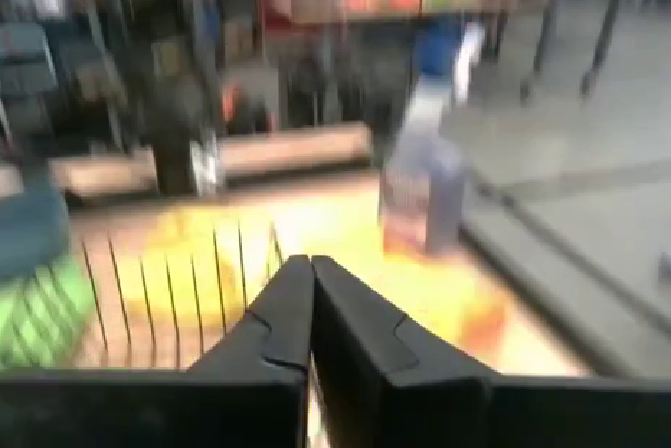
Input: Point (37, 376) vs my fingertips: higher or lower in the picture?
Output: lower
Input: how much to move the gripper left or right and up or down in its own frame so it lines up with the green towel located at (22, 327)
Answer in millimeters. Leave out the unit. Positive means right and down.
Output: (-243, 215)
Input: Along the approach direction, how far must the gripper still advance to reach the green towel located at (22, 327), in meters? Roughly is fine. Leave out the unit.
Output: 0.26
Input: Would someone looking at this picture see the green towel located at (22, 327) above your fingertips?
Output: no
